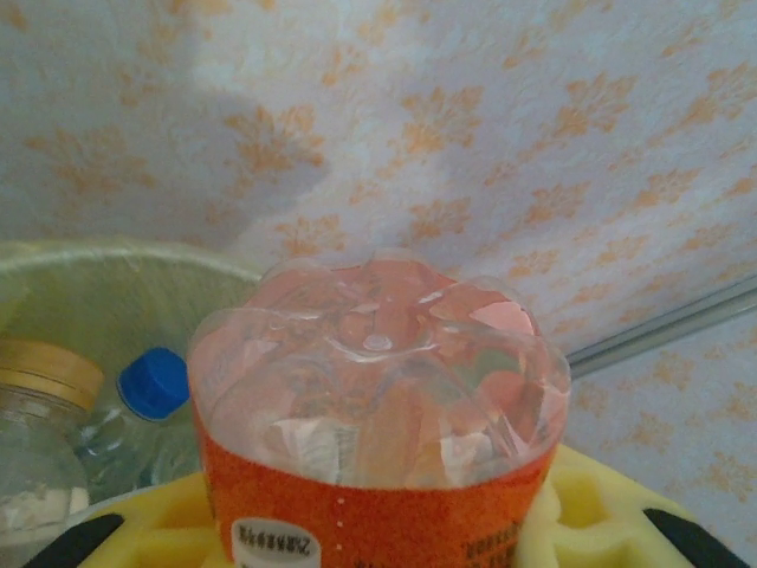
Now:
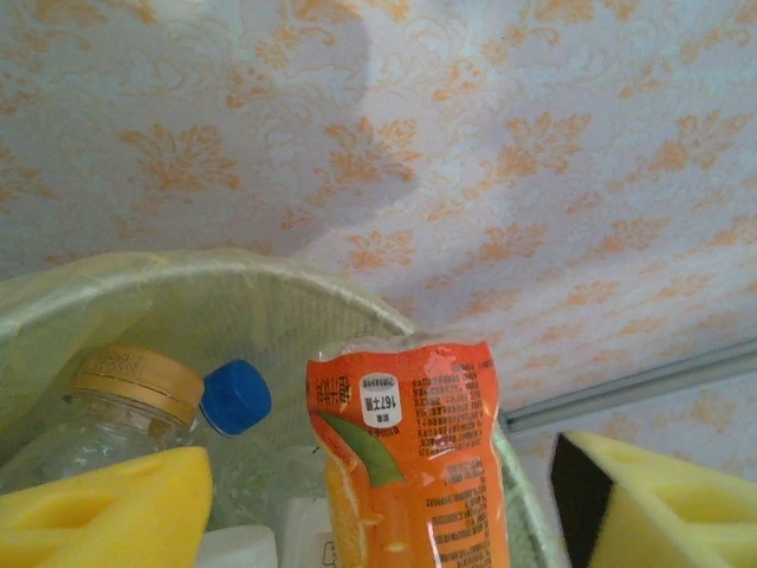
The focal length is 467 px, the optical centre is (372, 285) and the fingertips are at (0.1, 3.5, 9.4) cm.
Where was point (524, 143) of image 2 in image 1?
[424, 120]
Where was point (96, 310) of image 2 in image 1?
out of view
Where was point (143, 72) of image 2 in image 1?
[31, 78]
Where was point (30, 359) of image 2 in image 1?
out of view
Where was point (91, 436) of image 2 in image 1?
out of view
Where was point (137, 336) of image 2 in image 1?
[32, 327]
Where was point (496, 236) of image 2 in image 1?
[421, 214]
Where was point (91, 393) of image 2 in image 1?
out of view
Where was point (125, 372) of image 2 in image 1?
[7, 361]
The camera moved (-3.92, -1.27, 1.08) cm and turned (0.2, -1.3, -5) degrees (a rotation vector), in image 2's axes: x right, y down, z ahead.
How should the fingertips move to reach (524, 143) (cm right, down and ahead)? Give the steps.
Match in image 1: (424, 120)
Lens distortion: small
Corrected for the turn = (424, 120) rotated by (-0.2, 1.3, 5) degrees = (449, 127)
Shift in x = 449 - 524 = -75 px
Pixels from centre = 449 - 372 = 77 px
Depth = (focal length * move right - pixels from centre * move ahead) / shift = (467 * (-3.92) - 77 * 1.08) / (-75) = (-1830.64 - 83.16) / (-75) = -1913.8 / (-75) = 25.5 cm
Right of the camera = (x - centre x) * depth / focal length = (524 - 372) * 25.5 / 467 = 8.3 cm
Down from the camera = (y - centre y) * depth / focal length = (143 - 285) * 25.5 / 467 = -7.8 cm
From the fingertips = (right, down, depth) - fingertips = (8.3, -7.8, 25.5) - (0.1, 3.5, 9.4) = (8.2, -11.3, 16.1) cm
Would the fingertips close on that exact spot? no
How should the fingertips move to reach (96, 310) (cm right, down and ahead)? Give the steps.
Match in image 1: out of view, so can't triangulate
Depth by eye ≈ 12.2 cm
Right of the camera = (x - centre x) * depth / focal length = (96 - 372) * 12.2 / 467 = -7.2 cm
Down from the camera = (y - centre y) * depth / focal length = (310 - 285) * 12.2 / 467 = 0.7 cm
From the fingertips = (right, down, depth) - fingertips = (-7.2, 0.7, 12.2) - (0.1, 3.5, 9.4) = (-7.3, -2.8, 2.8) cm
Would the fingertips close on that exact spot? no
